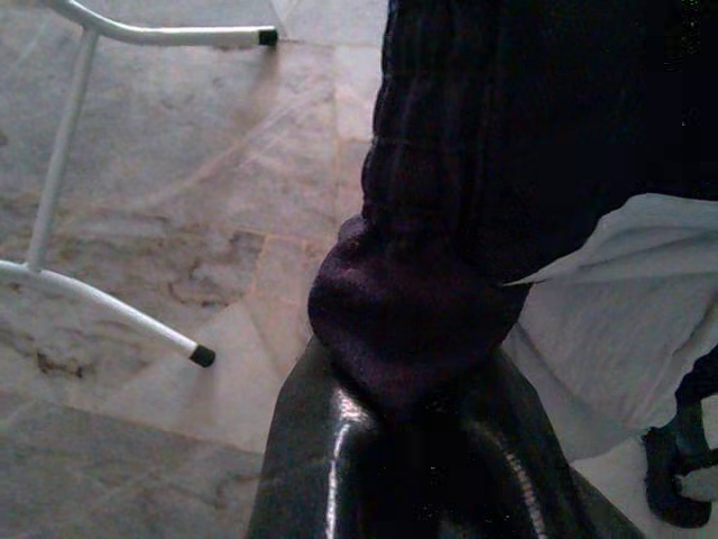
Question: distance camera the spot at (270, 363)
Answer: About 65.9 cm.

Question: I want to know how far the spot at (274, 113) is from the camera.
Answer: Its depth is about 69.9 cm.

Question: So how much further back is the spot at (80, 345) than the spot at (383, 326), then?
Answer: I'd say 64.5 cm.

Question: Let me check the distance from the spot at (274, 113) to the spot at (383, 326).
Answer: 69.7 cm or so.

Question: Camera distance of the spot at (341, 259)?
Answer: 6.8 cm or so.

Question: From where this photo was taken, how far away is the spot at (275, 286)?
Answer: Roughly 67.0 cm from the viewpoint.

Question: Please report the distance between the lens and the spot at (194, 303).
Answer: About 68.5 cm from the camera.

